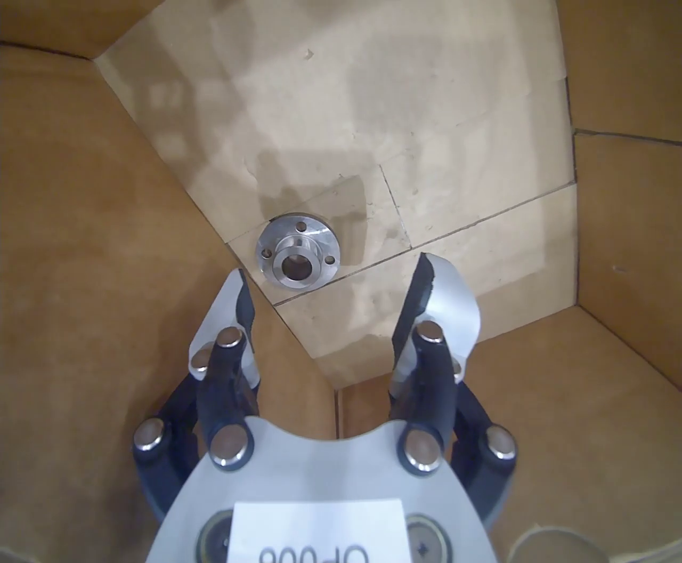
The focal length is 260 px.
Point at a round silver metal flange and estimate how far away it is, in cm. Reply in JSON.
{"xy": [297, 251], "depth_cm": 15.8}
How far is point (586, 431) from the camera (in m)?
0.13
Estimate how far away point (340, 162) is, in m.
0.15
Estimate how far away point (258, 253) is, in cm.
16.7
